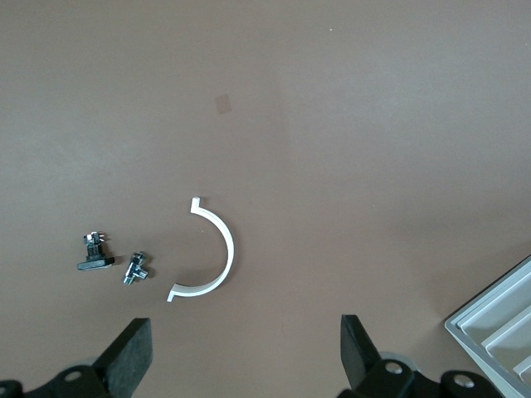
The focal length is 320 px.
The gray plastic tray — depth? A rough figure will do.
55 cm
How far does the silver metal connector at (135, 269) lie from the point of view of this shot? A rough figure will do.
57 cm
